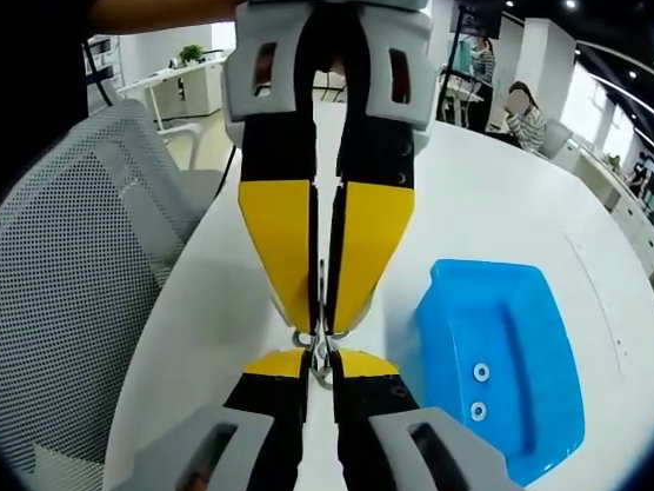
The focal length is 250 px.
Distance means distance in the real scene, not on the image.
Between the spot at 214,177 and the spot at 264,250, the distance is 84.6 cm.
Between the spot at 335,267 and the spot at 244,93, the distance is 6.2 cm.
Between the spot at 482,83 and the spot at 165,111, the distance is 378.8 cm.
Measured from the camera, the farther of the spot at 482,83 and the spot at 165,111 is the spot at 165,111.
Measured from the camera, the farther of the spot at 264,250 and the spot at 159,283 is the spot at 159,283.
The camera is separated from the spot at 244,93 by 6.6 cm.
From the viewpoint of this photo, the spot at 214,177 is 78.7 cm away.
